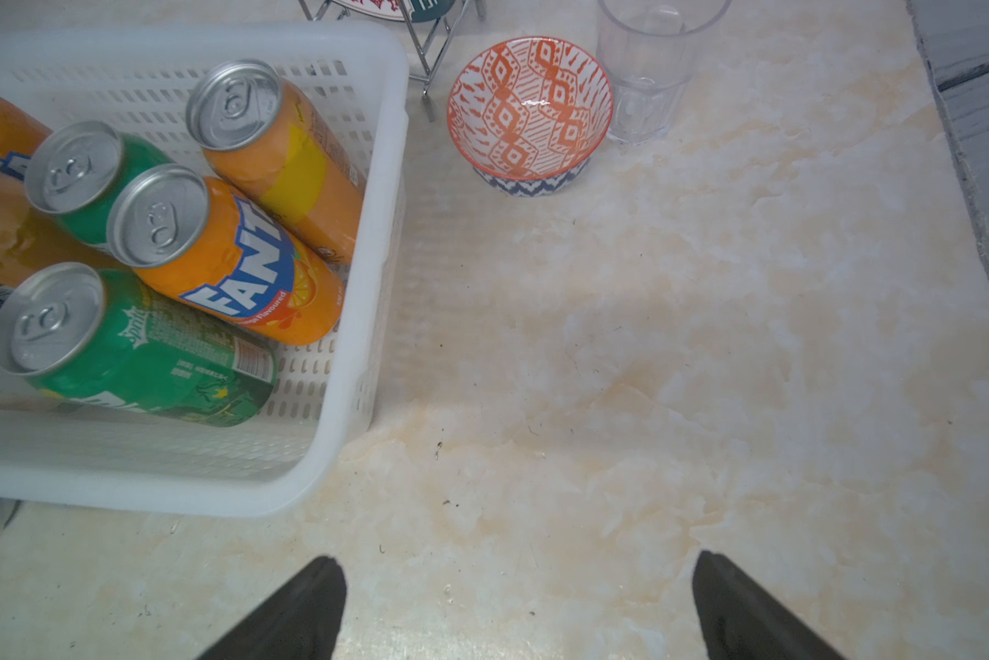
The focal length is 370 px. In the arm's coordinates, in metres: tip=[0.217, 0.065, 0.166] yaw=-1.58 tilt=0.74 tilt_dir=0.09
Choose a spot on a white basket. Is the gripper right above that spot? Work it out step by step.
White basket: pixel (93, 457)
Spot straight below the gripper: (543, 497)
Error right in the image ~ -0.222 m
Error up in the image ~ 0.022 m
Image right, in the arm's axes = (cos(yaw), sin(yaw)) = (cos(-1.58), sin(-1.58)) = (-0.009, -1.000)
Image up, in the arm's axes = (-sin(yaw), cos(yaw)) = (1.000, -0.009)
Move = error right * image right + error up * image up = -0.222 * (-0.009, -1.000) + 0.022 * (1.000, -0.009) = (0.024, 0.222) m
Target = tip + move = (0.217, 0.065) + (0.024, 0.222) = (0.241, 0.287) m
Length of the move = sqrt(0.024**2 + 0.222**2) = 0.223 m
Lined up (within 0.02 m)? 0.223 >= 0.02, so no
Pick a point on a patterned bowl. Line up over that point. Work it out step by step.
Patterned bowl: pixel (529, 106)
Spot straight below the gripper: (543, 497)
Error right in the image ~ -0.009 m
Error up in the image ~ 0.279 m
Image right, in the arm's axes = (cos(yaw), sin(yaw)) = (cos(-1.58), sin(-1.58)) = (-0.009, -1.000)
Image up, in the arm's axes = (-sin(yaw), cos(yaw)) = (1.000, -0.009)
Move = error right * image right + error up * image up = -0.009 * (-0.009, -1.000) + 0.279 * (1.000, -0.009) = (0.279, 0.006) m
Target = tip + move = (0.217, 0.065) + (0.279, 0.006) = (0.496, 0.071) m
Length of the move = sqrt(0.279**2 + 0.006**2) = 0.279 m
Lined up before moving (within 0.02 m)? 0.279 >= 0.02, so no
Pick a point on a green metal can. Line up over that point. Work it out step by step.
Green metal can: pixel (89, 159)
Spot straight below the gripper: (543, 497)
Error right in the image ~ -0.232 m
Error up in the image ~ 0.162 m
Image right, in the arm's axes = (cos(yaw), sin(yaw)) = (cos(-1.58), sin(-1.58)) = (-0.009, -1.000)
Image up, in the arm's axes = (-sin(yaw), cos(yaw)) = (1.000, -0.009)
Move = error right * image right + error up * image up = -0.232 * (-0.009, -1.000) + 0.162 * (1.000, -0.009) = (0.164, 0.231) m
Target = tip + move = (0.217, 0.065) + (0.164, 0.231) = (0.381, 0.296) m
Length of the move = sqrt(0.164**2 + 0.231**2) = 0.283 m
Lined up before moving (within 0.02 m)? 0.283 >= 0.02, so no
